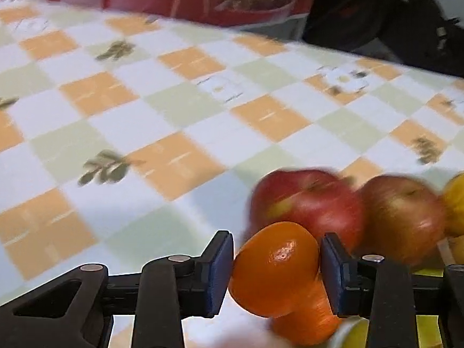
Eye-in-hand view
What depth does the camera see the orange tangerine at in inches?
Around 5.6 inches
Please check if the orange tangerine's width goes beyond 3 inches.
Nope
